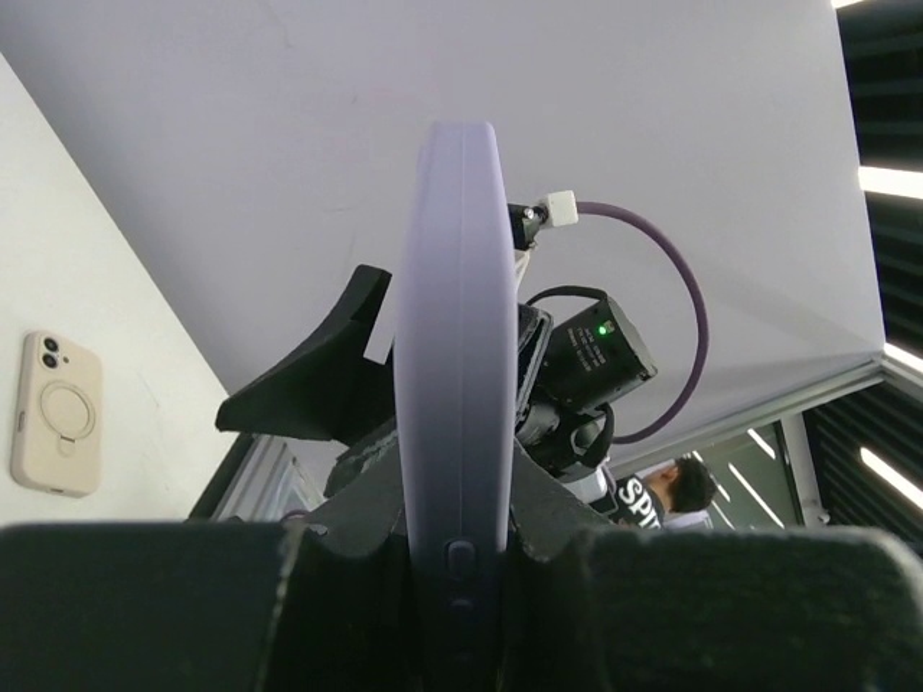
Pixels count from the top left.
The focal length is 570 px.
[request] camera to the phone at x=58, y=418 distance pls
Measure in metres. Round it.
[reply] 0.49
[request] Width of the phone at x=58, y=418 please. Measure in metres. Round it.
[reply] 0.07
